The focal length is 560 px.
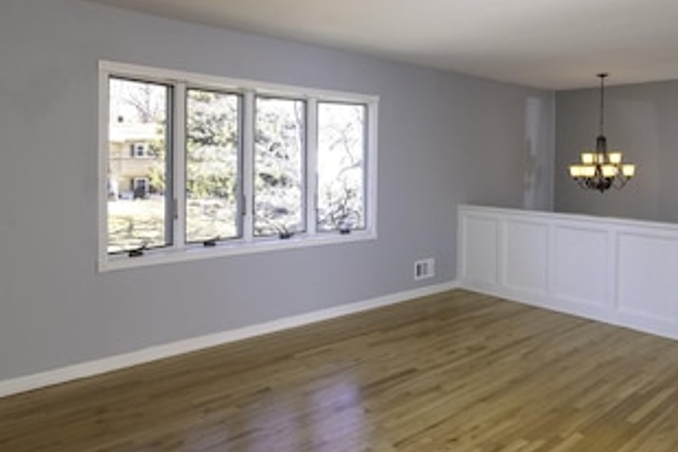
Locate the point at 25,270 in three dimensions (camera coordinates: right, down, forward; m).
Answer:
(-1.95, 0.25, 3.71)

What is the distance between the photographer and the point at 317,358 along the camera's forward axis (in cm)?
428

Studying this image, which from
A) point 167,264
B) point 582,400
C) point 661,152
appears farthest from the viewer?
point 661,152

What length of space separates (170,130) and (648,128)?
5.83m

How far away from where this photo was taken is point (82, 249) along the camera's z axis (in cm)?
391

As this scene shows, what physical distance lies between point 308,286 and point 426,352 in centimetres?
129

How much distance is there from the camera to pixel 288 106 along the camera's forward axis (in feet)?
16.4

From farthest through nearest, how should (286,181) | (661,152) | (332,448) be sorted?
(661,152) > (286,181) > (332,448)

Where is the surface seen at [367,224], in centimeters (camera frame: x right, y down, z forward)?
(32, -4, 561)

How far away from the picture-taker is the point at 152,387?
12.5 feet

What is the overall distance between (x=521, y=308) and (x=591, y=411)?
2.29m

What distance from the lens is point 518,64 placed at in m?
5.62

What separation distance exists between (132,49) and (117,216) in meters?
1.19

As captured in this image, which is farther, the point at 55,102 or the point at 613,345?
the point at 613,345

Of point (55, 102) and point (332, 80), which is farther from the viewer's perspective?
point (332, 80)

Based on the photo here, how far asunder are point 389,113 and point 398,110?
134 millimetres

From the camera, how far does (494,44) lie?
15.4 feet

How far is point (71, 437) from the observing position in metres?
3.18

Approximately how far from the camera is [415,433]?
314cm

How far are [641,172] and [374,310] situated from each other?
4081 millimetres

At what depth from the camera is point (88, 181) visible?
153 inches

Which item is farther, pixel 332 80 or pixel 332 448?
pixel 332 80

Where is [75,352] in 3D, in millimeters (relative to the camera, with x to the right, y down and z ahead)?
(-1729, 809, 3956)
